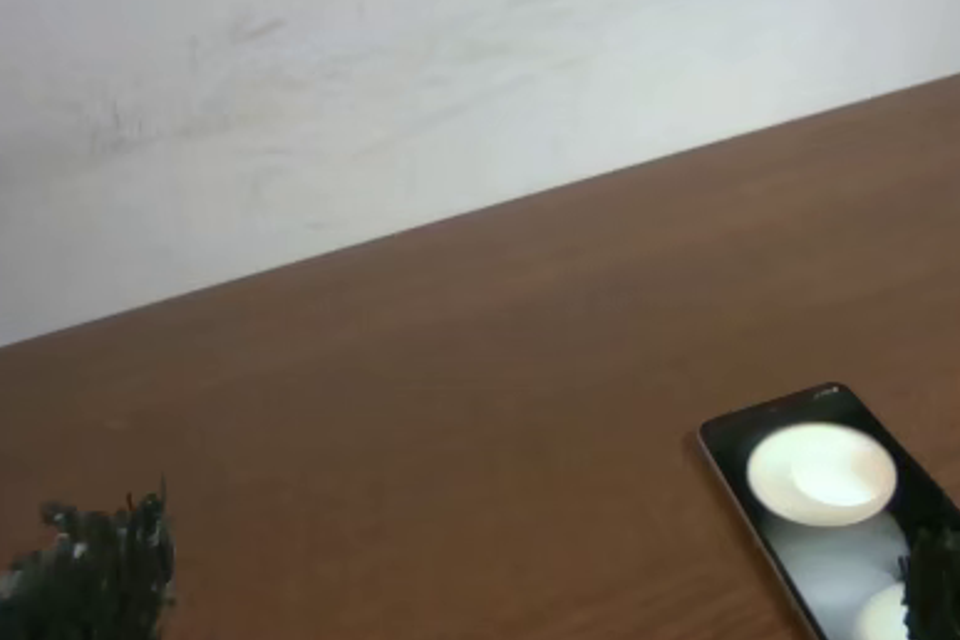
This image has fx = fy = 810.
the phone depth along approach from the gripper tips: 17 cm
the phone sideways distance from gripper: 11 cm to the right
